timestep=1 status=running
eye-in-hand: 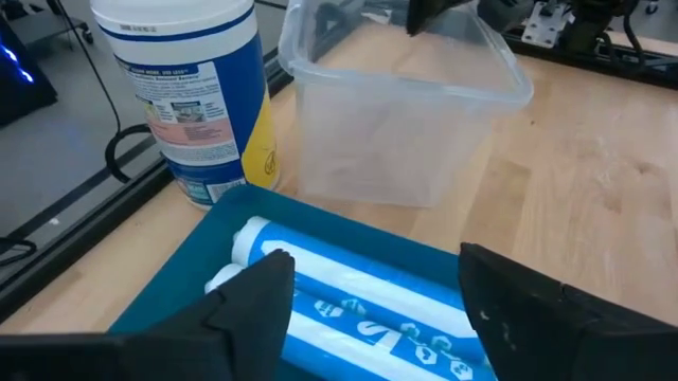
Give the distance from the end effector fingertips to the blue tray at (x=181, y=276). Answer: About 20.0 centimetres
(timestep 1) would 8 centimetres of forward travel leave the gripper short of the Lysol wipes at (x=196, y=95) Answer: Yes
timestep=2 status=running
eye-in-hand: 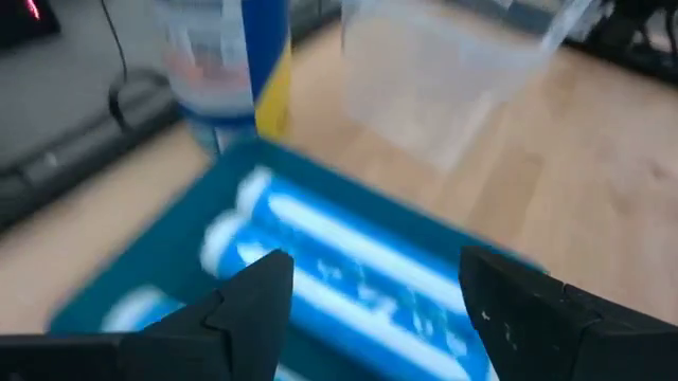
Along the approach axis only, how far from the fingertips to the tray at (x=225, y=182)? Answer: About 16.5 centimetres
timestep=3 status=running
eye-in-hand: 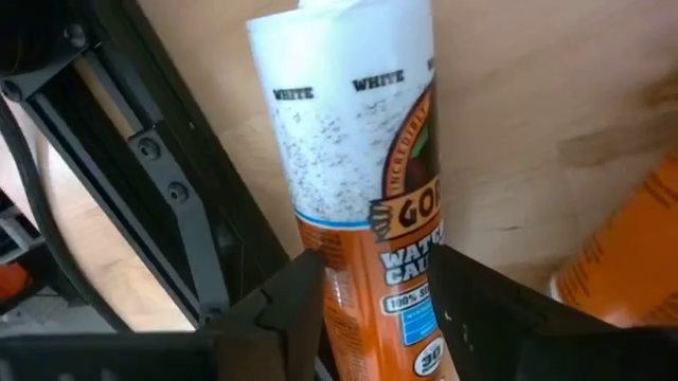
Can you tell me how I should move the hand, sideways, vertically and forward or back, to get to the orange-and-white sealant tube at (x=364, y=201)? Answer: Left 0.3 centimetres, up 1.9 centimetres and back 0.2 centimetres
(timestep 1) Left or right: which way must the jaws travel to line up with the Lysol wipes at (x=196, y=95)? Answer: Left
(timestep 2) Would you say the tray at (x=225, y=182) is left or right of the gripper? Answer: Left
